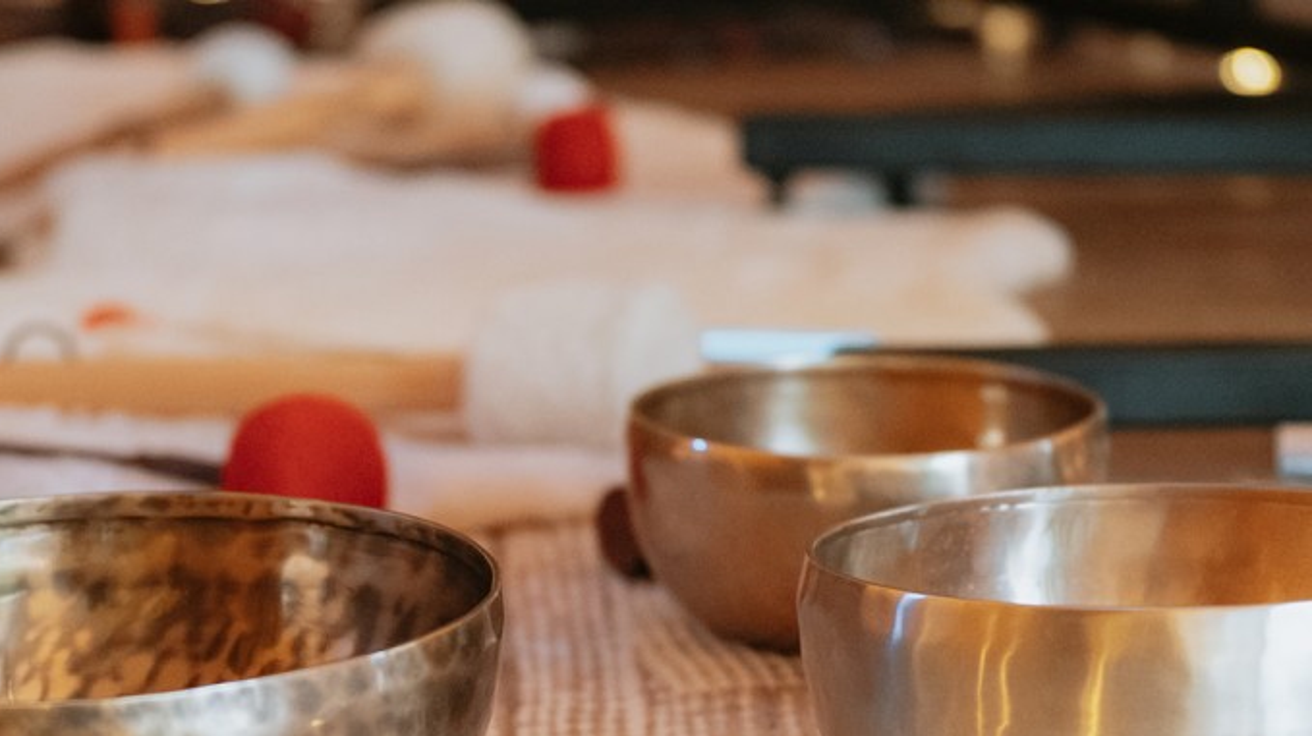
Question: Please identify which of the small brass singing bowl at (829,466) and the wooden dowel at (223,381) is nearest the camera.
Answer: the small brass singing bowl

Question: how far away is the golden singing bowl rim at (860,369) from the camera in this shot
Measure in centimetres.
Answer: 111.3cm

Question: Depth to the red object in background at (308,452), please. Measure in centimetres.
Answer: 109.5cm

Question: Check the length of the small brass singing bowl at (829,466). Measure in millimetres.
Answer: 145mm

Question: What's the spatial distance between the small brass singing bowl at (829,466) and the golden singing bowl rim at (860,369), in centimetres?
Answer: 13.7cm

